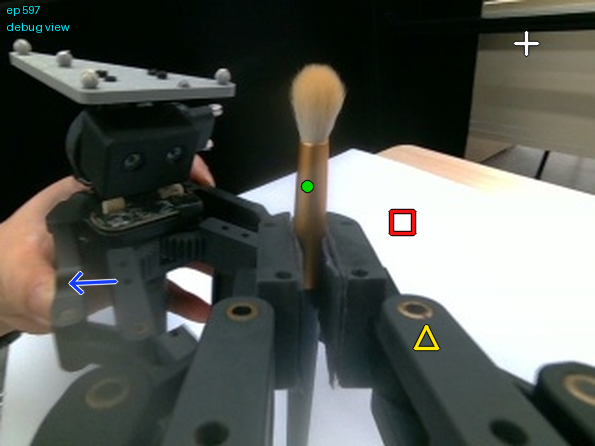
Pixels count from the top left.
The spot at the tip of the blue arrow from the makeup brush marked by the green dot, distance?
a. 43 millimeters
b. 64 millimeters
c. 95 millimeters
c
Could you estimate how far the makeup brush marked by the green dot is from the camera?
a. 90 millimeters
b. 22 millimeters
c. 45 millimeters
a
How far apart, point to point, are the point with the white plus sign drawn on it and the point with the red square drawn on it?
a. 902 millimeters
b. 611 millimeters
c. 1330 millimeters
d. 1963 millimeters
c
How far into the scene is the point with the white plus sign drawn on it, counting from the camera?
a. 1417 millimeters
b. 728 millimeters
a
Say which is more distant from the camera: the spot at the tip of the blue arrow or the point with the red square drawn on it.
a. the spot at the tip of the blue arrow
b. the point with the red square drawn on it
b
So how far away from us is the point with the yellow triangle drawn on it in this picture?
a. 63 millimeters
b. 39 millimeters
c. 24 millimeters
a
